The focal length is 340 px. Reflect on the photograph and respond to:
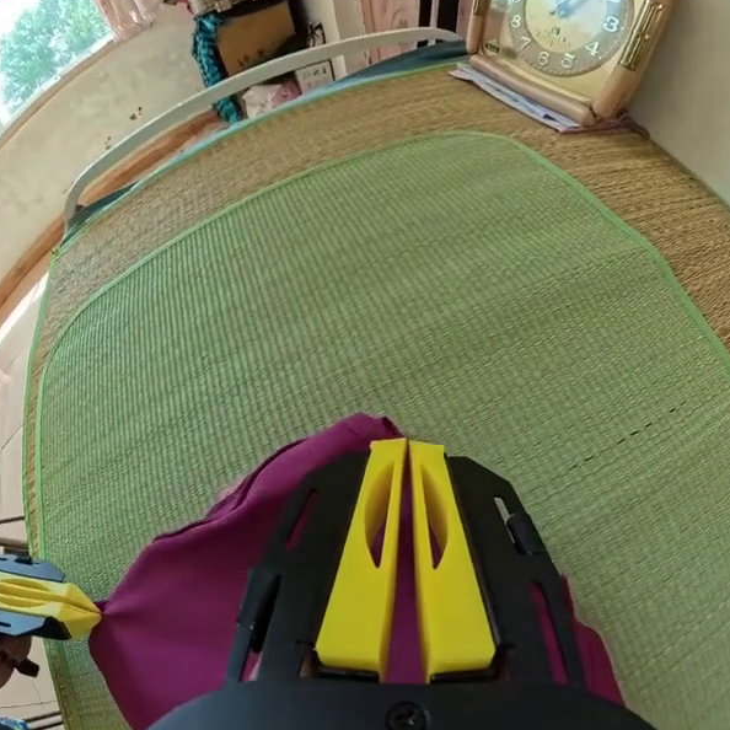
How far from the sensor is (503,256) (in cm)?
30.5

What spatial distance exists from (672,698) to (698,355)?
293 millimetres

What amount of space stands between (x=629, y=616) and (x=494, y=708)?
0.735ft

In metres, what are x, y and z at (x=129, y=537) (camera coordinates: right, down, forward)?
(-0.218, 0.137, 0.242)

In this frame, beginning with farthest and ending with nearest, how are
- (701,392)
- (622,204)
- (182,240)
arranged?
(182,240) > (622,204) > (701,392)

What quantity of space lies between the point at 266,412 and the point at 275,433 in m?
0.021

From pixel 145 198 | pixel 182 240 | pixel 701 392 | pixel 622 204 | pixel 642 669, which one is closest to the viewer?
pixel 642 669

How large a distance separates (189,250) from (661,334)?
522 millimetres

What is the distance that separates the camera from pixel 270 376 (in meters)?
0.288

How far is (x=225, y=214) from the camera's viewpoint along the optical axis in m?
0.430

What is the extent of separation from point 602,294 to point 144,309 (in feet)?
1.588

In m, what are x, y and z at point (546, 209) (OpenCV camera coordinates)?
(0.187, -0.180, 0.331)

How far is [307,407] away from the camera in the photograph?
0.266 m

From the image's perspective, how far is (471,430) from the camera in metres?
0.232

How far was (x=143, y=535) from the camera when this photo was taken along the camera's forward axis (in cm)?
24.1

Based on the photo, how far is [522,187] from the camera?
0.355m

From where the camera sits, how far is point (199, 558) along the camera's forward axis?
0.668 feet

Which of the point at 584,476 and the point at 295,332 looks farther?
the point at 295,332

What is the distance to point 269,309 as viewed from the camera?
32.6 cm

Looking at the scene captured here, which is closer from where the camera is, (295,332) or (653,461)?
(653,461)

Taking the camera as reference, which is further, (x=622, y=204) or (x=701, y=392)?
(x=622, y=204)

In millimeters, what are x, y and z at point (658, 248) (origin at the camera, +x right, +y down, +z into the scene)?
(306, -149, 284)

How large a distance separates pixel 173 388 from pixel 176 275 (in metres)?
0.161
